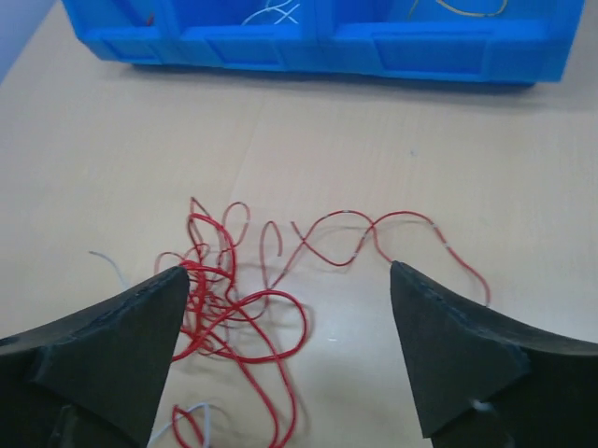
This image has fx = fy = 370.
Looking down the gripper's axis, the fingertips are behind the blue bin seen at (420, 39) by 153 mm.
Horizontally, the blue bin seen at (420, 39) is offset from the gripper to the right.
